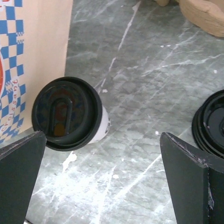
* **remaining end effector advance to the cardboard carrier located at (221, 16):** 17.3 centimetres
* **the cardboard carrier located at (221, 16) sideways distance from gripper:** right: 14.5 centimetres
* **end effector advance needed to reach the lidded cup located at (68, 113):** 6.0 centimetres
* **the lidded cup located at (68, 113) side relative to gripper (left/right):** left
